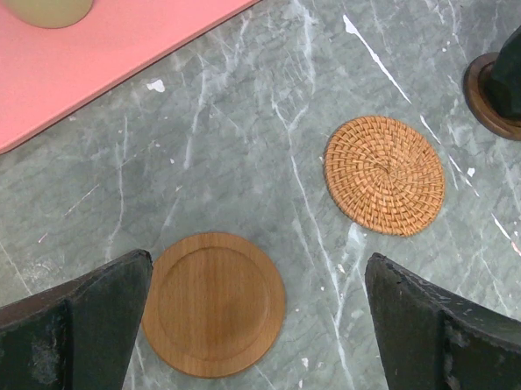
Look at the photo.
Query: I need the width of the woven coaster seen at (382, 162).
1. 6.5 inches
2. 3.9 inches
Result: 2
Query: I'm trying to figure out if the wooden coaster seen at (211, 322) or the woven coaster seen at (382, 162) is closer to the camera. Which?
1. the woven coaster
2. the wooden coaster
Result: 2
